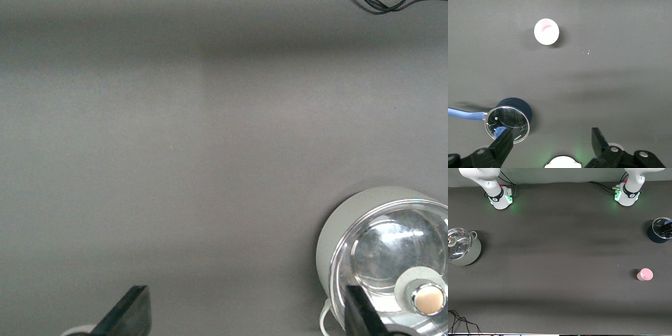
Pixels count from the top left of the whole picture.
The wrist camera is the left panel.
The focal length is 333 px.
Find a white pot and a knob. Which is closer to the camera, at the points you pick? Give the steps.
White pot: pixel (345, 230), depth ≈ 49.0 cm
Knob: pixel (428, 298), depth ≈ 42.2 cm
Depths: 42.2 < 49.0
Closer to the camera: knob
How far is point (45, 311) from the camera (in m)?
0.635
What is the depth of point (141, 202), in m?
0.609
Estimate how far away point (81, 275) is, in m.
0.626
